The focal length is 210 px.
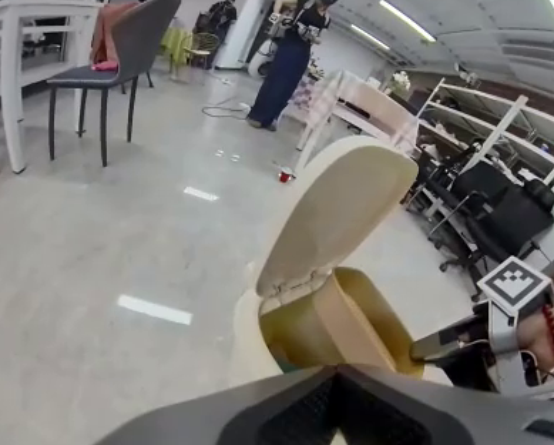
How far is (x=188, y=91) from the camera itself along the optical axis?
2.507m

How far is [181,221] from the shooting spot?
882 mm

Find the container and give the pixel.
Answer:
[343, 318]

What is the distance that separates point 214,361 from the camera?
0.506 meters

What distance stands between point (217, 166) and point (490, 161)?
2650mm

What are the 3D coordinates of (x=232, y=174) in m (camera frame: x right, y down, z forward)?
(-0.261, -0.281, 1.293)

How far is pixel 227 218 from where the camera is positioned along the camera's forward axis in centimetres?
97.9

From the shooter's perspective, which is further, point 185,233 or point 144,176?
point 144,176

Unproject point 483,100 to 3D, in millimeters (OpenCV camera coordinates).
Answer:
(2754, -1929, 2023)

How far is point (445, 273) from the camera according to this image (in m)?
1.314

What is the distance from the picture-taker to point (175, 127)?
1.566 metres

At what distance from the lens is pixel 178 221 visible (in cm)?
87.5

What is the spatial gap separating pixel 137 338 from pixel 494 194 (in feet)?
8.479

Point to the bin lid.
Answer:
(329, 207)

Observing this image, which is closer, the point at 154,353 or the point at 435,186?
the point at 154,353

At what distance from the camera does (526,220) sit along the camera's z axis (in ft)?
3.510

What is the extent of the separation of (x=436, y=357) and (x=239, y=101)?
10.712ft

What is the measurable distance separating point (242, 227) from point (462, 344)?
0.895 meters

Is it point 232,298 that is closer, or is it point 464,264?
point 232,298
